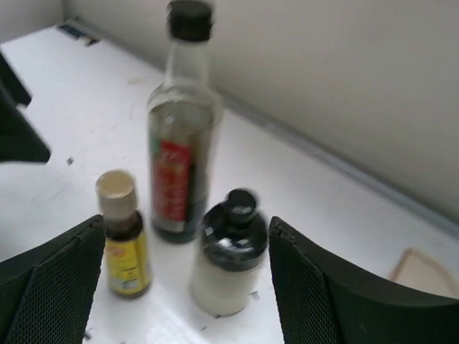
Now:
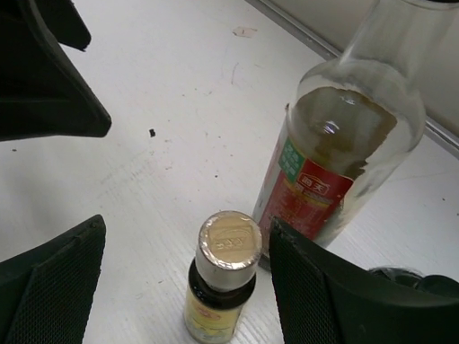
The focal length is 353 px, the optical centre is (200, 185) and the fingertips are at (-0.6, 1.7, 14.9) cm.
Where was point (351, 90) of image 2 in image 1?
[177, 95]
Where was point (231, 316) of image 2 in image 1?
[132, 251]
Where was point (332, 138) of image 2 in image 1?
[174, 125]
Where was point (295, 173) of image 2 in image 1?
[161, 153]
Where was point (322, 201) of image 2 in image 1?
[180, 166]
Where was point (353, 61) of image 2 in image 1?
[171, 80]
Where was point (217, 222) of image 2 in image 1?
[106, 177]
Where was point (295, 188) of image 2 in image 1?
[162, 163]
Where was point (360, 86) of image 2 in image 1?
[180, 92]
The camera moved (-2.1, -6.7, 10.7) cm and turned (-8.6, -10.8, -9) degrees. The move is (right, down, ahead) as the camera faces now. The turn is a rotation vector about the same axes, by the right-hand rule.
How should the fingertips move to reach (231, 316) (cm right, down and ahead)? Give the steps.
Match in image 1: (132, 251)
Lens distortion: small
Without the rotation = (132, 251) rotated by (8.6, 10.8, 9) degrees = (195, 191)
Shift in y = 191 - 316 = -125 px
Pixels from centre = 191 - 185 = 6 px
Depth = (focal length * move down - pixels from centre * move ahead) / shift = (353 * (-6.7) - 6 * 10.7) / (-125) = (-2365.1 - 64.2) / (-125) = -2429.3 / (-125) = 19.4 cm
Right of the camera = (x - centre x) * depth / focal length = (231 - 200) * 19.4 / 353 = 1.7 cm
Down from the camera = (y - centre y) * depth / focal length = (316 - 185) * 19.4 / 353 = 7.2 cm
Offset = (right, down, depth) - fingertips = (1.7, 7.2, 19.4) - (-0.6, 1.7, 14.9) = (2.3, 5.5, 4.5) cm
Would the fingertips close on that exact spot? no
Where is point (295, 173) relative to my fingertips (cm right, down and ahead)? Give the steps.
Match in image 1: (161, 153)
Lens distortion: small
Without the rotation = (161, 153) rotated by (8.6, 10.8, 9) degrees = (237, 98)
Shift in y = 98 - 173 = -75 px
Pixels from centre = 98 - 185 = -87 px
Depth = (focal length * move down - pixels from centre * move ahead) / shift = (353 * (-6.7) - (-87) * 10.7) / (-75) = (-2365.1 - (-930.9)) / (-75) = -1434.2 / (-75) = 19.1 cm
Right of the camera = (x - centre x) * depth / focal length = (295 - 200) * 19.1 / 353 = 5.1 cm
Down from the camera = (y - centre y) * depth / focal length = (173 - 185) * 19.1 / 353 = -0.6 cm
Offset = (right, down, depth) - fingertips = (5.1, -0.6, 19.1) - (-0.6, 1.7, 14.9) = (5.7, -2.3, 4.2) cm
Would the fingertips close on that exact spot? no
